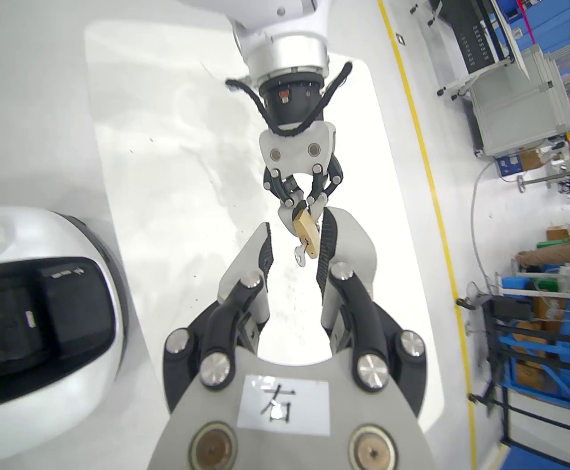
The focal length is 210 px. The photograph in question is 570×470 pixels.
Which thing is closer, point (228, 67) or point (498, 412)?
point (228, 67)

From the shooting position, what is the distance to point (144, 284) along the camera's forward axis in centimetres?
28.8

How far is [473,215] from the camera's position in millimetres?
2274

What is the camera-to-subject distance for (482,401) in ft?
5.785

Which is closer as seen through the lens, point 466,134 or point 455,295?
point 455,295

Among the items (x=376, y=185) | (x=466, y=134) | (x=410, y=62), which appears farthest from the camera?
(x=466, y=134)

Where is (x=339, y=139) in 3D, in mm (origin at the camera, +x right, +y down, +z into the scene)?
(111, -187, 476)

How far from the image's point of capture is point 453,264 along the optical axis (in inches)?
77.01

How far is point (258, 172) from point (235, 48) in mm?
245

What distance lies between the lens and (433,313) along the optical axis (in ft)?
5.602

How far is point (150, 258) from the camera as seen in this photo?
296 millimetres

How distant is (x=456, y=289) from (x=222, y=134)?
7.945ft

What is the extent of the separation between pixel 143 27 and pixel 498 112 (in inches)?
137.36

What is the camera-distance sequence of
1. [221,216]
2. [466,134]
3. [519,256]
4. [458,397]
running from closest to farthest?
[221,216]
[458,397]
[466,134]
[519,256]

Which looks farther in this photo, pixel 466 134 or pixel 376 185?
pixel 466 134

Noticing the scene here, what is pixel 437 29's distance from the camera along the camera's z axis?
2540mm

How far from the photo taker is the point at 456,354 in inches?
70.66

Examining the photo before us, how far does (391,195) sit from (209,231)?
17.38 inches

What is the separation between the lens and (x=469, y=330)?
1.926 m

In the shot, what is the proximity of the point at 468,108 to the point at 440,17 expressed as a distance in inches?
54.52

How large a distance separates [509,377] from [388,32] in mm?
3773

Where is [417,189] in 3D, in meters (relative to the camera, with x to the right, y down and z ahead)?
(1.113, -0.282, 1.836)

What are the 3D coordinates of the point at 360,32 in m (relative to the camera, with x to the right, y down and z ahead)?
(0.603, -1.641, 1.757)
